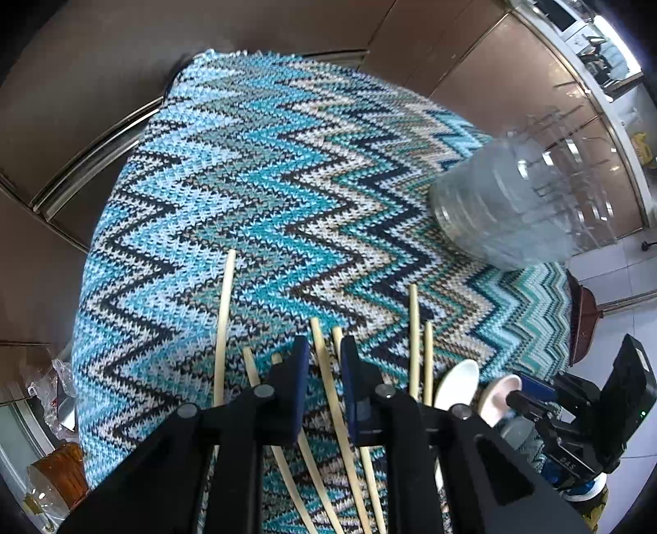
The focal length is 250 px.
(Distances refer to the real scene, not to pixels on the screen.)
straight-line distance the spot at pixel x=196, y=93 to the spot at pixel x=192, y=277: 164 millimetres.
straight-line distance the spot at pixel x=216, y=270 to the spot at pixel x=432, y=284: 149 millimetres.
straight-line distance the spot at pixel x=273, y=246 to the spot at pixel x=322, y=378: 84 millimetres.
